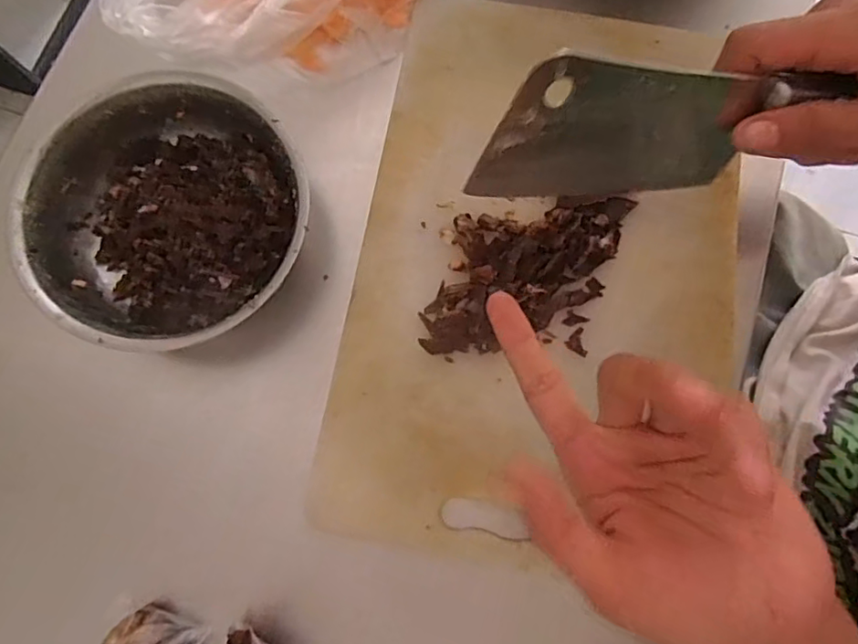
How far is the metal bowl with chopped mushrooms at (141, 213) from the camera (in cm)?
34.4
